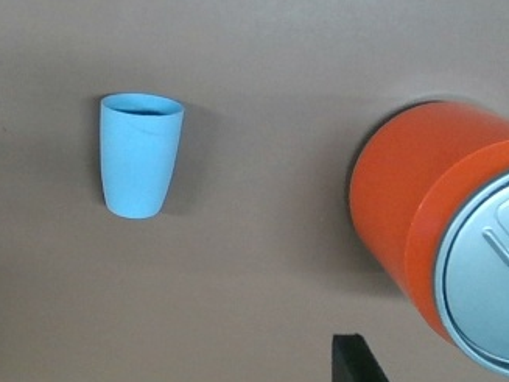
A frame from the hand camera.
(1) Assuming grippers parked at each side edge of the image and the closer one picks things up, will the left gripper pick up the cup?
Solution: Yes
(2) Suppose another picture is butted against this photo's left edge. Is the cup nearer that shared border than the opposite edge?
Solution: Yes
